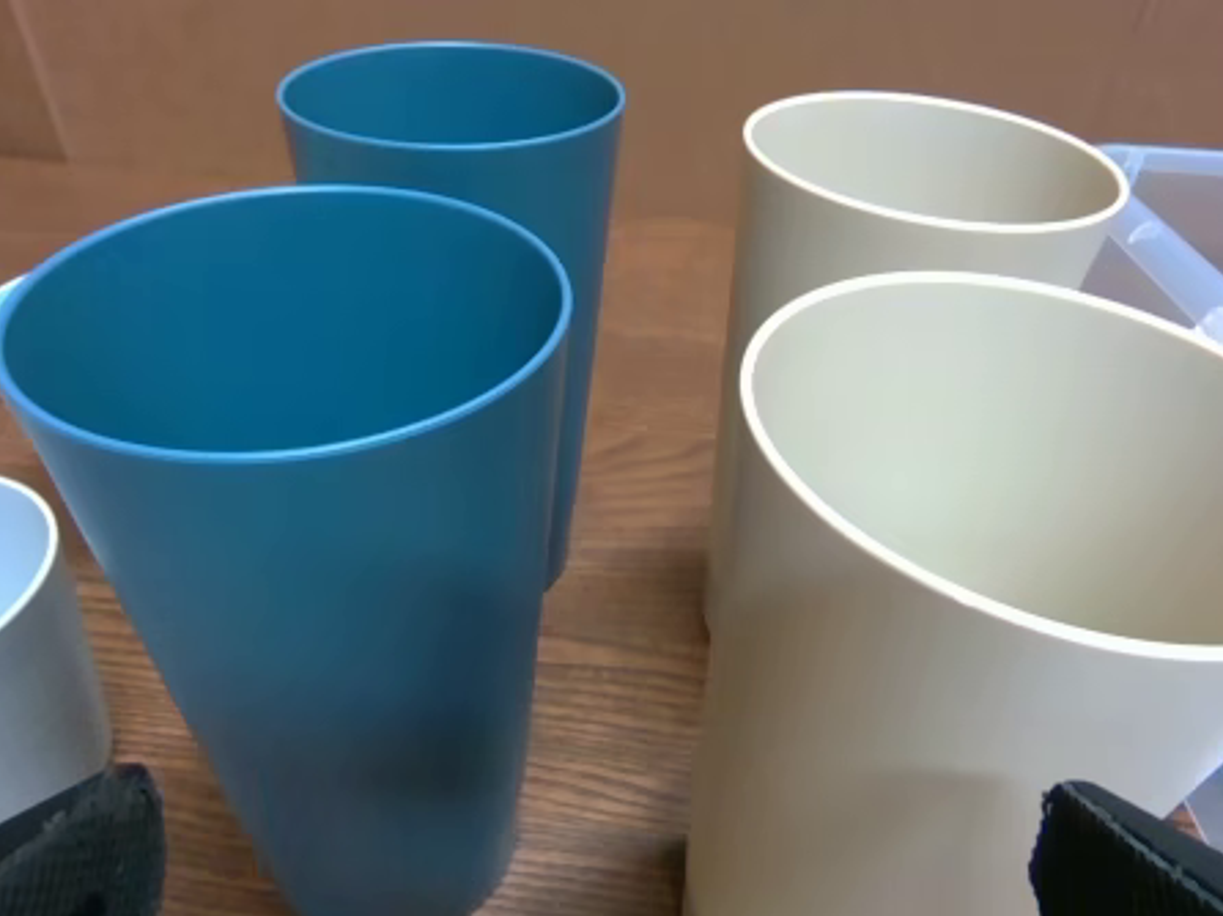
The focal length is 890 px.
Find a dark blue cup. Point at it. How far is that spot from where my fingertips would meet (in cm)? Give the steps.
Where the fingertips would meet: at (599, 812), depth ≈ 9.5 cm
Dark blue cup: at (278, 355), depth ≈ 18.6 cm
Forward = object depth − fingertip depth = 18.6 − 9.5 = 9.1 cm
Right of the fingertips ≈ -6.8 cm
Down from the fingertips ≈ -6.4 cm
Distance = √(forward² + right² + down²) = √(9.1² + (-6.8)² + (-6.4)²) = 13.0 cm
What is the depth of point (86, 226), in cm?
53.9
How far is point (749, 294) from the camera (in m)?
0.223
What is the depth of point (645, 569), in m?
0.335
